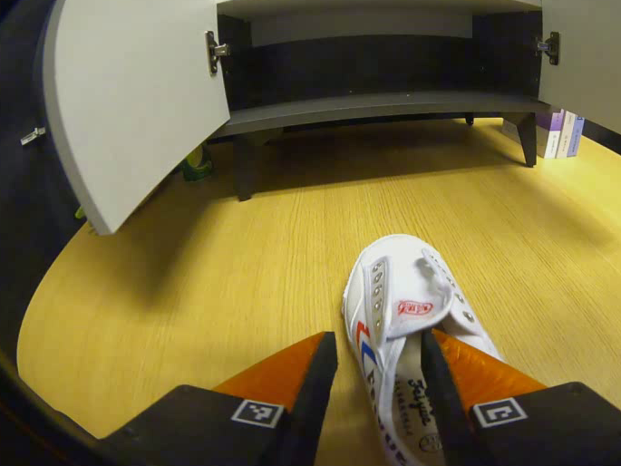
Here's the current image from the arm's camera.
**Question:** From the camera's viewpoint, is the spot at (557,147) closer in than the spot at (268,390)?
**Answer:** nope

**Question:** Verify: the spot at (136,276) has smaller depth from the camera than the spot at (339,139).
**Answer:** yep

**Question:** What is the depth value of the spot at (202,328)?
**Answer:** 26.1 cm

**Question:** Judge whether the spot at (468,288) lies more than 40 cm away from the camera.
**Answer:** nope

